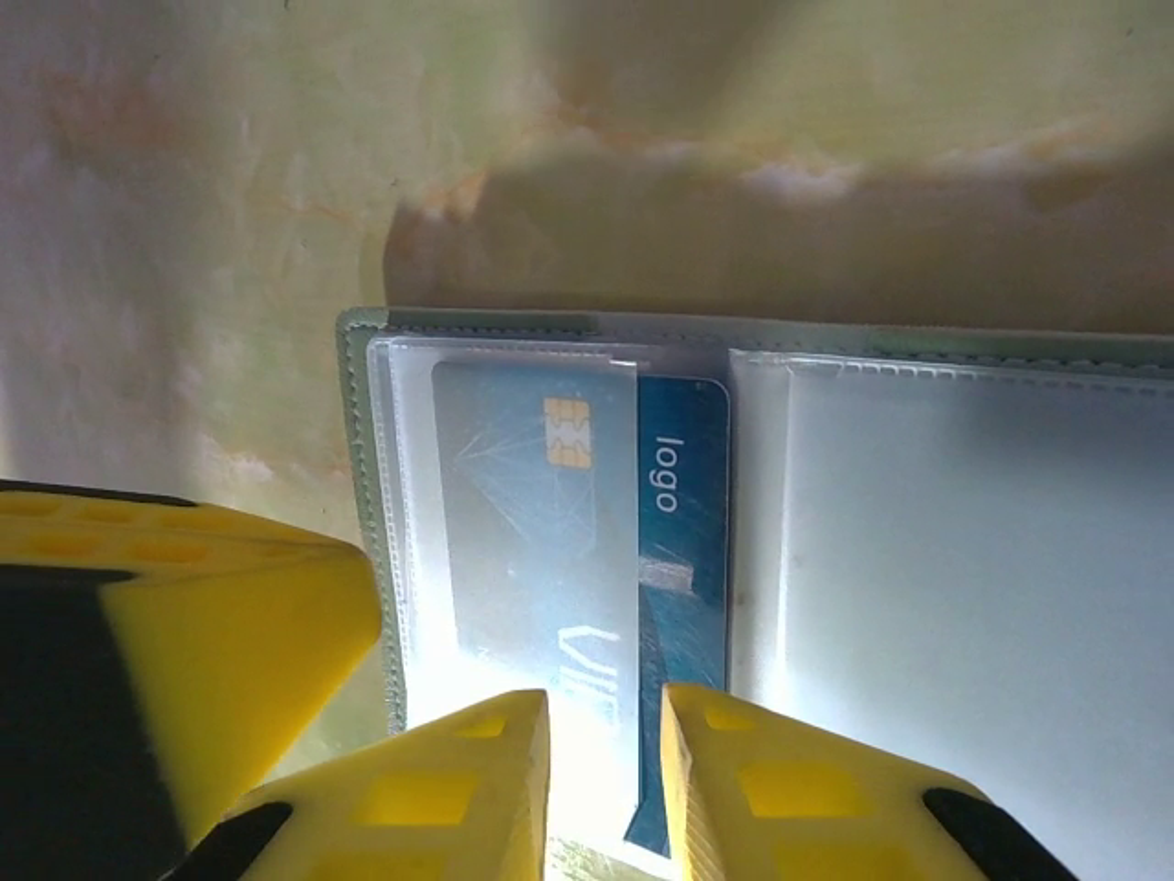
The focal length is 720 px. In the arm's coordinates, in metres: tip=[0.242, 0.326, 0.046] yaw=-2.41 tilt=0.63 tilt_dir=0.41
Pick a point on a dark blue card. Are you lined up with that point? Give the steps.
Dark blue card: at (683, 531)
Spot straight below the gripper: (692, 641)
Error right in the picture: about -0.001 m
Error up in the picture: about 0.018 m
Picture right, in the arm's axes = (cos(yaw), sin(yaw)) = (cos(-2.41), sin(-2.41)) = (-0.744, -0.668)
Picture up, in the arm's axes = (-sin(yaw), cos(yaw)) = (0.668, -0.744)
Move = error right * picture right + error up * picture up = -0.001 * (-0.744, -0.668) + 0.018 * (0.668, -0.744) = (0.013, -0.013) m
New position = tip + move = (0.242, 0.326) + (0.013, -0.013) = (0.255, 0.313) m
Length of the move = sqrt(0.013^2 + (-0.013)^2) = 0.018 m
Lined up (within 0.02 m)? 0.018 < 0.02, so yes
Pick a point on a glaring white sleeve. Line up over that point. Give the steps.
Glaring white sleeve: at (954, 586)
Spot straight below the gripper: (692, 641)
Error right in the picture: about 0.037 m
Error up in the picture: about 0.018 m
Picture right, in the arm's axes = (cos(yaw), sin(yaw)) = (cos(-2.41), sin(-2.41)) = (-0.744, -0.668)
Picture up, in the arm's axes = (-sin(yaw), cos(yaw)) = (0.668, -0.744)
Move = error right * picture right + error up * picture up = 0.037 * (-0.744, -0.668) + 0.018 * (0.668, -0.744) = (-0.016, -0.038) m
New position = tip + move = (0.242, 0.326) + (-0.016, -0.038) = (0.226, 0.288) m
Length of the move = sqrt((-0.016)^2 + (-0.038)^2) = 0.041 m
Lined up already (within 0.02 m)? 0.041 >= 0.02, so no
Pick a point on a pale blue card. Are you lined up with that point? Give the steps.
Pale blue card: at (542, 531)
Spot straight below the gripper: (692, 641)
Error right in the picture: about -0.028 m
Error up in the picture: about 0.014 m
Picture right, in the arm's axes = (cos(yaw), sin(yaw)) = (cos(-2.41), sin(-2.41)) = (-0.744, -0.668)
Picture up, in the arm's axes = (-sin(yaw), cos(yaw)) = (0.668, -0.744)
Move = error right * picture right + error up * picture up = -0.028 * (-0.744, -0.668) + 0.014 * (0.668, -0.744) = (0.030, 0.008) m
New position = tip + move = (0.242, 0.326) + (0.030, 0.008) = (0.272, 0.334) m
Length of the move = sqrt(0.030^2 + 0.008^2) = 0.031 m
Lined up (within 0.02 m)? 0.031 >= 0.02, so no
